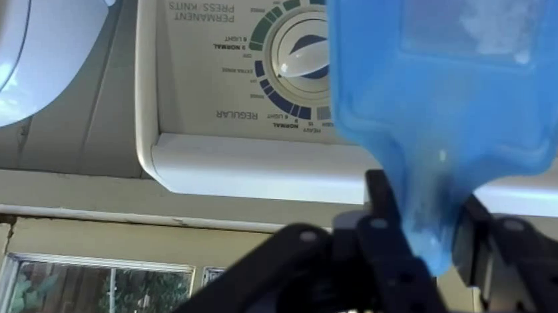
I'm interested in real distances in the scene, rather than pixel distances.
Distance (pixel (241,76), pixel (272,61)): 25mm.
pixel (268,0) camera depth: 351mm.
pixel (213,266) vs pixel (272,61) nearer: Pixel (272,61).
estimated depth of pixel (308,252): 112mm.
depth at pixel (241,76): 364mm.
pixel (303,77) ↔ pixel (330,199) distance: 106mm.
direct distance pixel (308,252)–pixel (213,266): 518mm.
pixel (303,77) observed depth: 353mm.
